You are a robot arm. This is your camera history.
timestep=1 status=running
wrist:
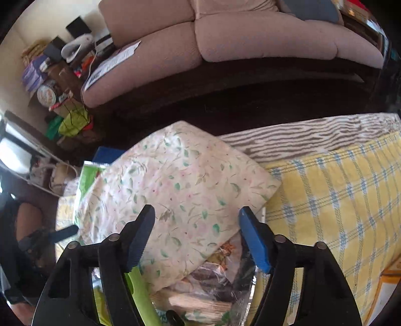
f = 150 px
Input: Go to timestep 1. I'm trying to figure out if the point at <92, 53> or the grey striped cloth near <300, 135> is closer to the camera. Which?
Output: The grey striped cloth near <300, 135>.
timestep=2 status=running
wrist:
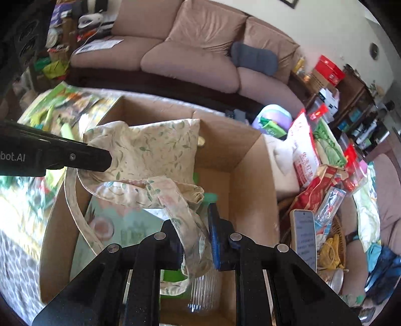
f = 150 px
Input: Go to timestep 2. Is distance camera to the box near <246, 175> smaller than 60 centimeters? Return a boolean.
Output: True
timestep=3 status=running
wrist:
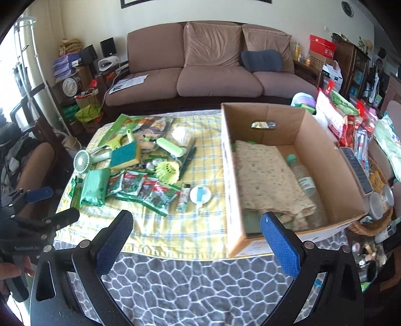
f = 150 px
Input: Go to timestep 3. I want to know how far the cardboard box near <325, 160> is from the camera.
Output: Estimated at 29 centimeters.
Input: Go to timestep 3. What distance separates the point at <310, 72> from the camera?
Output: 100 centimeters.
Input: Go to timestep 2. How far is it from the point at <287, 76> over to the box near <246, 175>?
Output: Roughly 141 centimeters.
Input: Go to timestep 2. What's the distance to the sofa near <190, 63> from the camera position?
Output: That's 78 centimeters.
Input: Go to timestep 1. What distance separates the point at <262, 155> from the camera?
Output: Roughly 16 centimeters.
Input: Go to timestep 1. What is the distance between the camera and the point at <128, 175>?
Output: Depth: 18 centimeters.
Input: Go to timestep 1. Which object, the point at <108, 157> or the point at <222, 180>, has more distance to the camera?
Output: Looks like the point at <108, 157>.
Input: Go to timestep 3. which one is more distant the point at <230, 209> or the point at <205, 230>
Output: The point at <205, 230>, by depth.
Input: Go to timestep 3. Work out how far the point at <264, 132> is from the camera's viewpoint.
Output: I'd say 44 centimeters.
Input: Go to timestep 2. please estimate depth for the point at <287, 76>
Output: It's 110 centimeters away.
